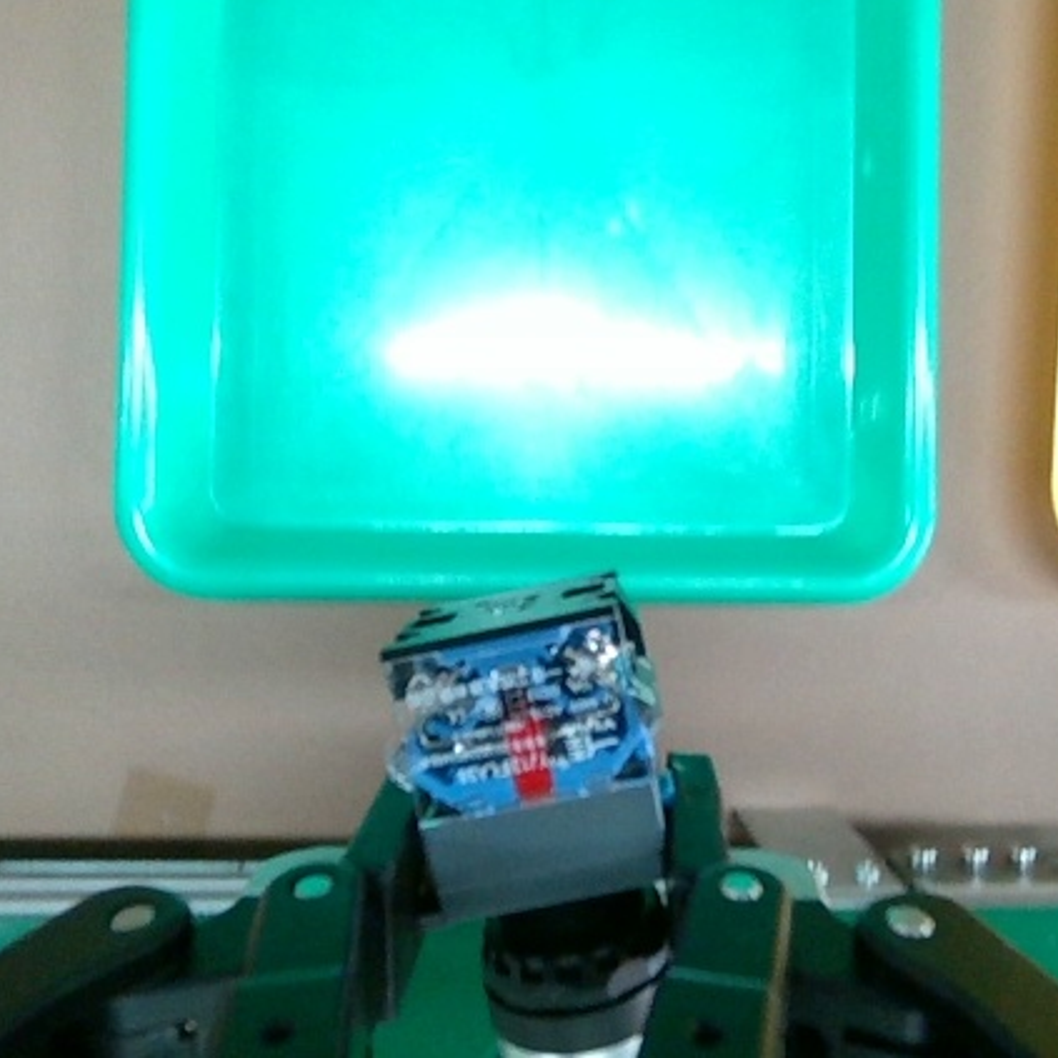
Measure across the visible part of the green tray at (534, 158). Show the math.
True size ≈ 24.8 cm
Edges: (125, 224), (933, 229)
Apparent size = √((933 - 125)² + (229 - 224)²) = 808 px
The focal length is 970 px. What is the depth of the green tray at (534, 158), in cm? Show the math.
Depth = focal length × true size / apparent size = 970 × 24.8 / 808 = 29.8 cm
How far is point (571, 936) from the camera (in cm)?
13.4
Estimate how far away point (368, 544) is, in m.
0.306
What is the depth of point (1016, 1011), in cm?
9.4
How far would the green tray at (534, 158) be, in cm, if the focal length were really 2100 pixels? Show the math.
Depth = focal length × true size / apparent size = 2100 × 24.8 / 808 = 64.5 cm
